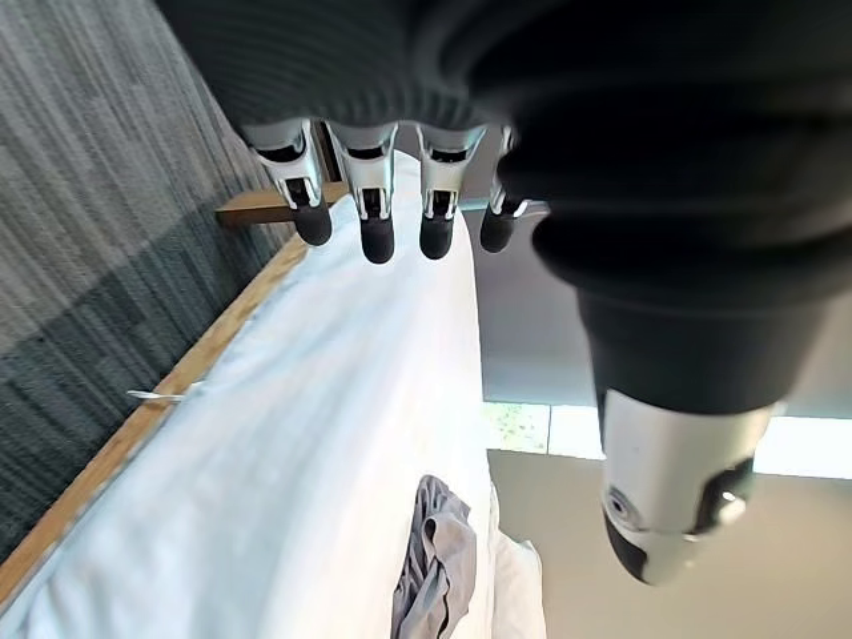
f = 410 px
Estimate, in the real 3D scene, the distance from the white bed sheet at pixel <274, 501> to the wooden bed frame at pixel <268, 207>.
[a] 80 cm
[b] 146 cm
[a] 80 cm
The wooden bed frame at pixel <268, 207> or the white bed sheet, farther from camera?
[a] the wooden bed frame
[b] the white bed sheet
[a] the wooden bed frame
